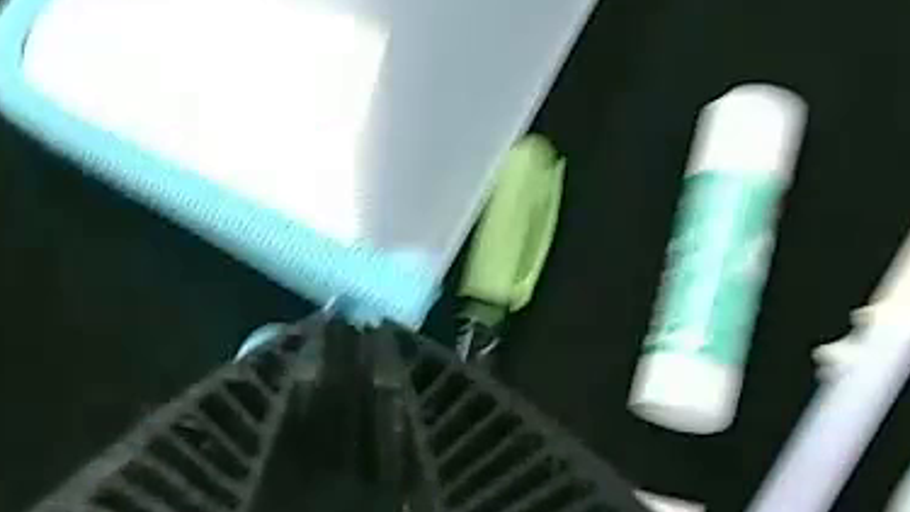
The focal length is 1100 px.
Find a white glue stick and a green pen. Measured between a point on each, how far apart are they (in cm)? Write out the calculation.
White glue stick: pixel (748, 129), depth ≈ 26.9 cm
Green pen: pixel (515, 231), depth ≈ 26.2 cm
Gap in the image plane ≈ 6.2 cm
Depth gap = 26.9 − 26.2 = 0.7 cm
Total distance = √(gap in the image plane² + depth gap²) = √(6.2² + 0.7²) = 6.2 cm
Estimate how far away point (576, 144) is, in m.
0.280
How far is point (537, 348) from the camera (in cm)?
26.1
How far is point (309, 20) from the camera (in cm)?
28.5
